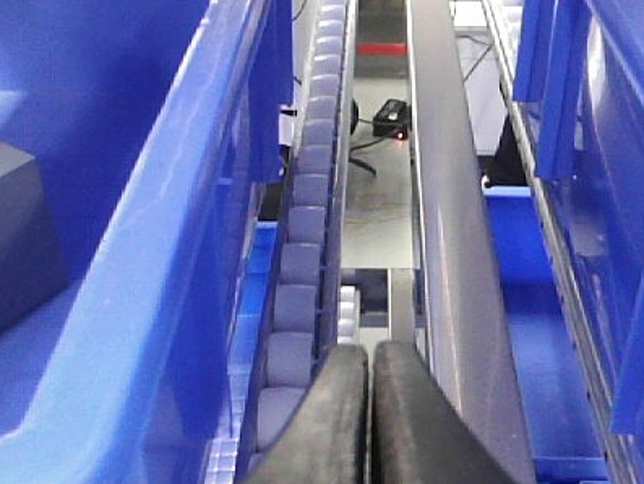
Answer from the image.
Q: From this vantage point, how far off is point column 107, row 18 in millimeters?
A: about 563 mm
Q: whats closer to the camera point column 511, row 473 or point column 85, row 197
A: point column 511, row 473
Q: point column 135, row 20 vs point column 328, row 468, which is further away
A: point column 135, row 20
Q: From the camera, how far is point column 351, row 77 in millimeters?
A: about 647 mm
